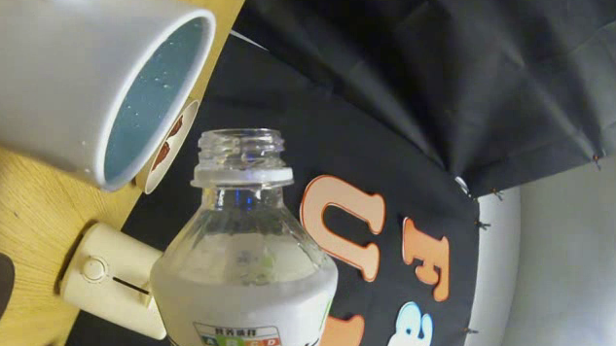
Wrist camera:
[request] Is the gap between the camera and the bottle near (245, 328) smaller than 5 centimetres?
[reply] no
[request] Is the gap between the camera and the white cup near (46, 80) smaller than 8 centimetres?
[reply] yes
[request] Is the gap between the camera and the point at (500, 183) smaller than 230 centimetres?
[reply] yes
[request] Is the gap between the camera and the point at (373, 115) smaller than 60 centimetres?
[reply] no
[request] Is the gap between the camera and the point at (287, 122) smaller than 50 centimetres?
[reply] no
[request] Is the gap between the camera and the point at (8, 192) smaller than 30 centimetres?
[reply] yes
